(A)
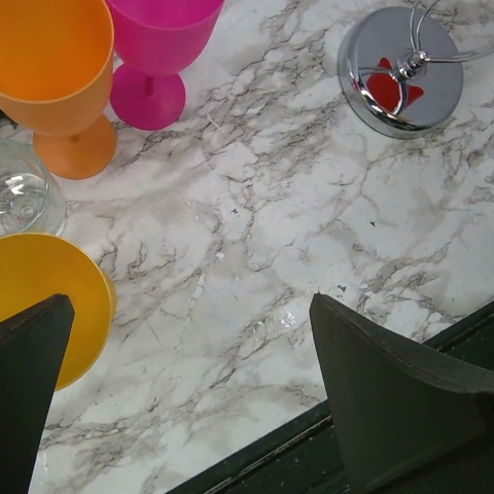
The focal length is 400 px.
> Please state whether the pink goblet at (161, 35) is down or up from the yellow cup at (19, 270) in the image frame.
up
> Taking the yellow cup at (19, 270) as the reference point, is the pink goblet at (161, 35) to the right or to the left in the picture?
right
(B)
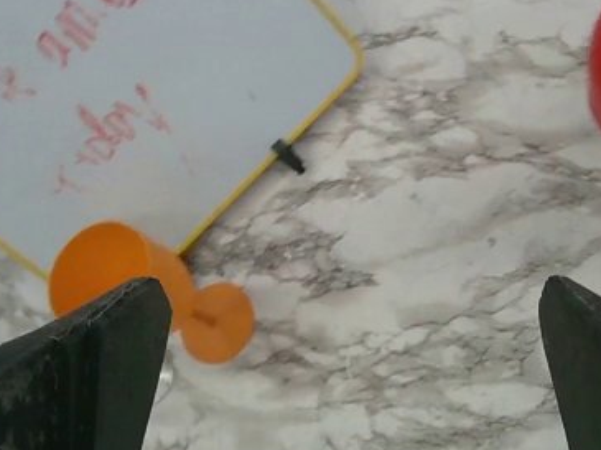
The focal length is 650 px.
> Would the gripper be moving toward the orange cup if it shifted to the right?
no
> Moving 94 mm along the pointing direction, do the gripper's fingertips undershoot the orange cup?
yes
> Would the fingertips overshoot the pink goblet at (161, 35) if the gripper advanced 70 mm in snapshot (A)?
no
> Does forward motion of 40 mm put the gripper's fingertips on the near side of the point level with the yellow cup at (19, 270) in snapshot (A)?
yes
